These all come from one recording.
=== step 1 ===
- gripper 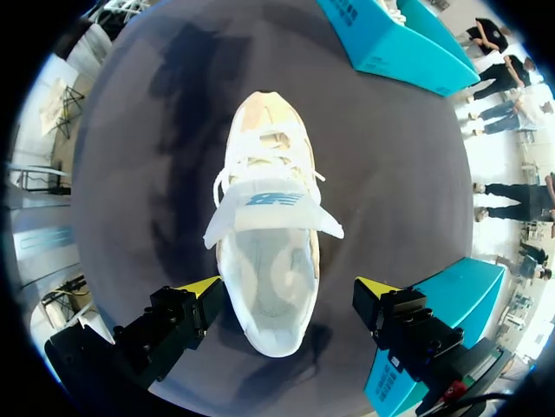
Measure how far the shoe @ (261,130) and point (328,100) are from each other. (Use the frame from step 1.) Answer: 15.2 cm
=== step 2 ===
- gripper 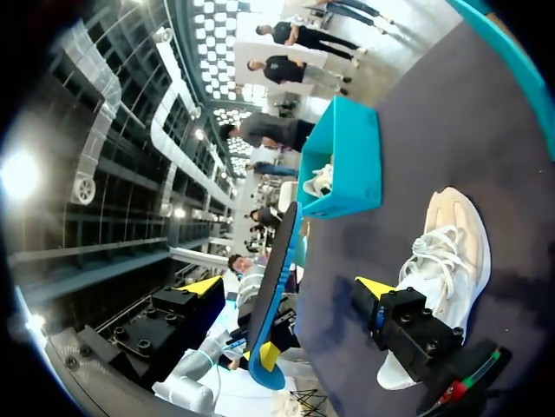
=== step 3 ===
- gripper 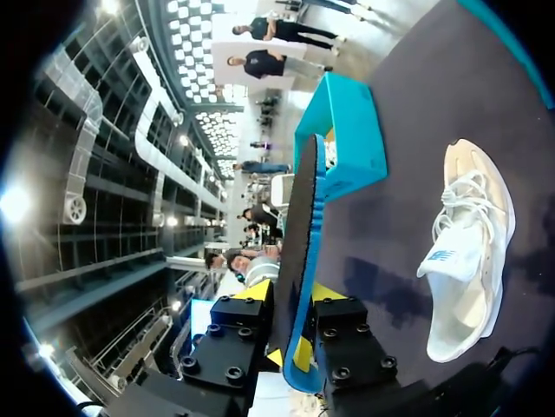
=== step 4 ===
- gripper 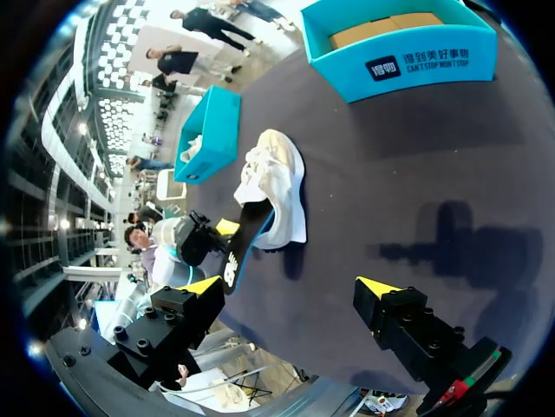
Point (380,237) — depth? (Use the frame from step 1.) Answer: 25.8 cm
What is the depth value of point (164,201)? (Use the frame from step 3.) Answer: 544.6 cm
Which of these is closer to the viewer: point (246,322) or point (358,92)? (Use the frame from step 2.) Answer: point (246,322)
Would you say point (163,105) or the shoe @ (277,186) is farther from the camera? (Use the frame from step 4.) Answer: point (163,105)
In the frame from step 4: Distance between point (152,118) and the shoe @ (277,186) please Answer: 735.3 cm
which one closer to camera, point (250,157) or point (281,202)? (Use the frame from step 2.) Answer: point (281,202)
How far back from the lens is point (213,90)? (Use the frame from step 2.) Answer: 518.8 cm
